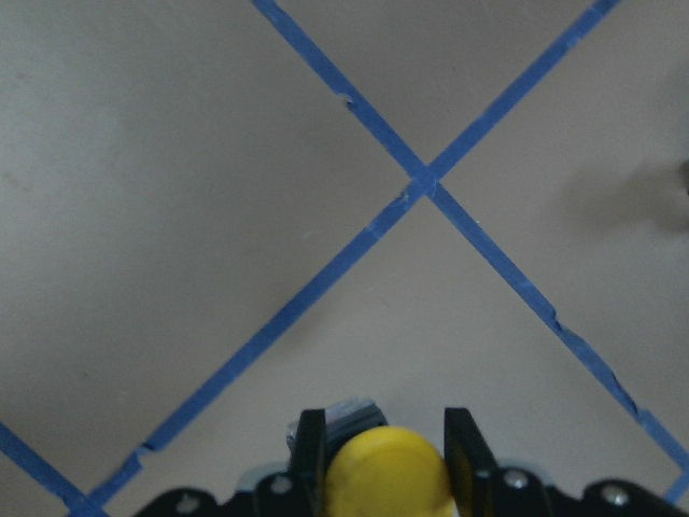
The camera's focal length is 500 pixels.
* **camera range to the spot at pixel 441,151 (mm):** 266
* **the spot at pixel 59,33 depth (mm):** 239
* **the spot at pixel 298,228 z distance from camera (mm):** 258
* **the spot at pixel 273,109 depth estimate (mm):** 254
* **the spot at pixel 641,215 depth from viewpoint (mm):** 281
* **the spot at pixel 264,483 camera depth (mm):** 113
